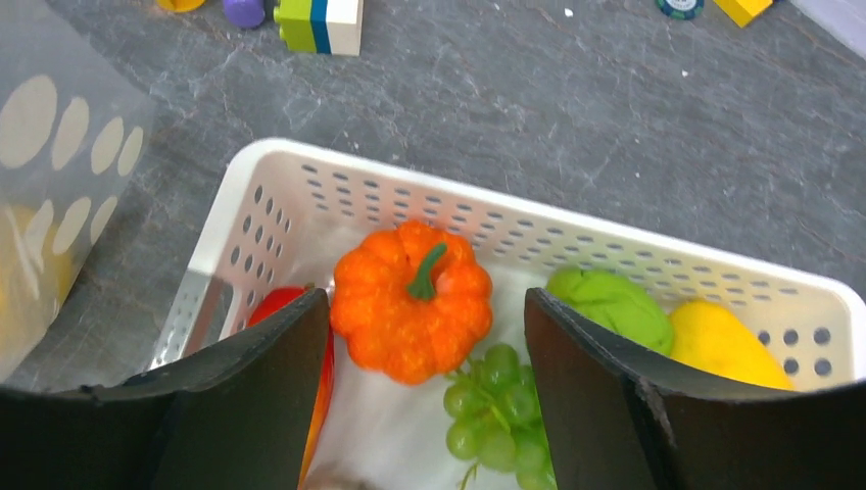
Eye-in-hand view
Is the gripper positioned right of where the white basket at [307, 196] is?
Answer:
Yep
Considering only the image's vertical axis, to reach the white basket at [307, 196], which way does the food at [413, 286] need to move?
Answer:
Up
